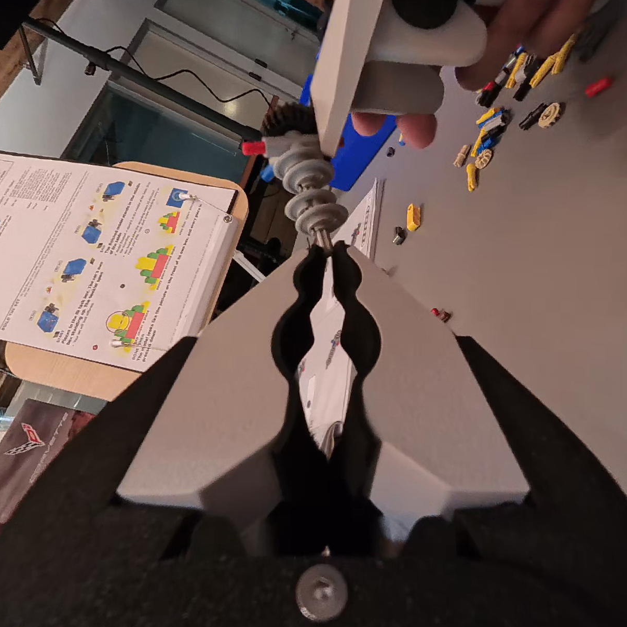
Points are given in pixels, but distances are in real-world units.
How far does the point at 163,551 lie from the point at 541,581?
0.165 feet

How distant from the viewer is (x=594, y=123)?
0.184 meters

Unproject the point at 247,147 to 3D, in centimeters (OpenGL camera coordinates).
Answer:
(-2.7, 7.0, -17.3)

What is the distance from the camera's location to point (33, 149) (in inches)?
151.17

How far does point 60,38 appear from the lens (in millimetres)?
752

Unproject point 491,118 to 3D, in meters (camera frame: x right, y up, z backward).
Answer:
(0.116, 0.129, -0.265)

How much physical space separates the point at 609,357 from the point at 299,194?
0.122 meters

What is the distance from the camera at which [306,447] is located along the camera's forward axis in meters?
0.315

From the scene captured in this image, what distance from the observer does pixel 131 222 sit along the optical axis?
600mm

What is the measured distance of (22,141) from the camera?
12.528 feet

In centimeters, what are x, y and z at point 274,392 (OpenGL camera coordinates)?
(-0.8, -1.5, -8.3)

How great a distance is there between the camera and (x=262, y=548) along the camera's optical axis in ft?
0.747

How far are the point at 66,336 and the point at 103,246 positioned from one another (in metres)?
0.132

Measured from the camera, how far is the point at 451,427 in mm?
75

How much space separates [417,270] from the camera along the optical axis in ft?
0.980

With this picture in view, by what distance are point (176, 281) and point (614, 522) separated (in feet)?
1.820
